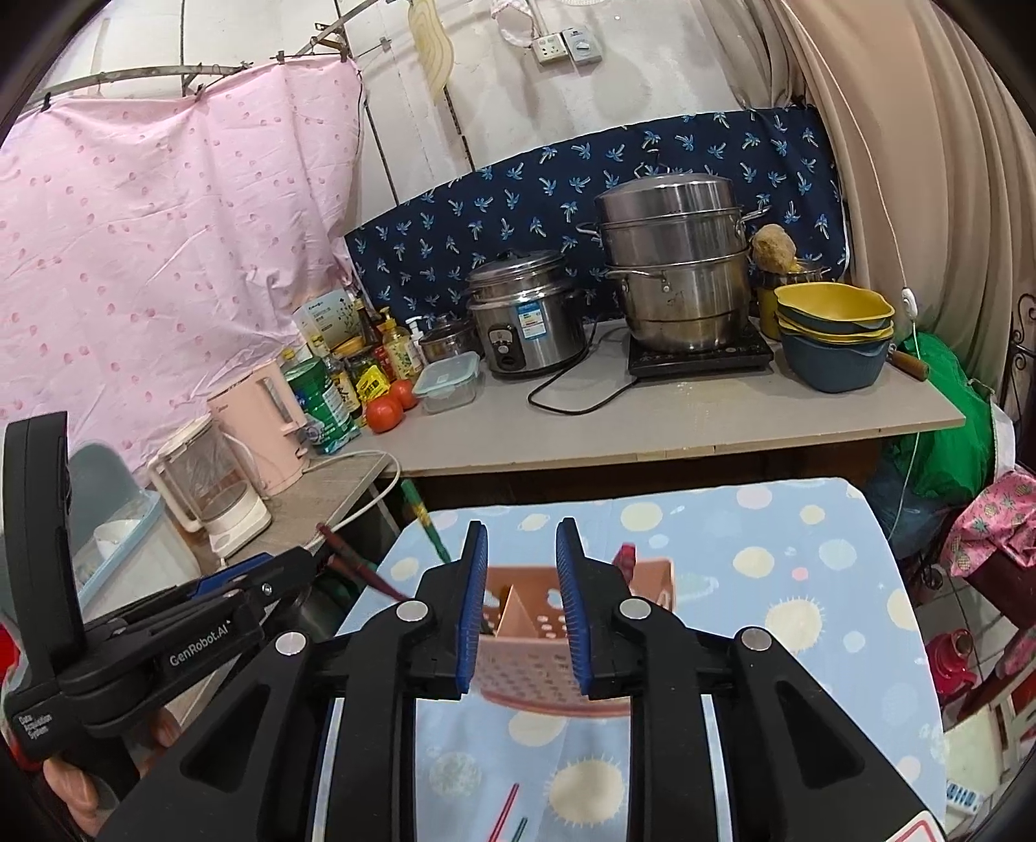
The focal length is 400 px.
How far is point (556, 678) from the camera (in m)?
0.259
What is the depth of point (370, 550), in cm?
85.8
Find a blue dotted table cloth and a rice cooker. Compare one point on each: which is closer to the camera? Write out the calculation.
Blue dotted table cloth: at (796, 559), depth ≈ 34.7 cm
Rice cooker: at (523, 308), depth ≈ 80.9 cm
Compare the depths: 34.7 < 80.9
Closer: blue dotted table cloth
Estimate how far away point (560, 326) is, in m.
0.853
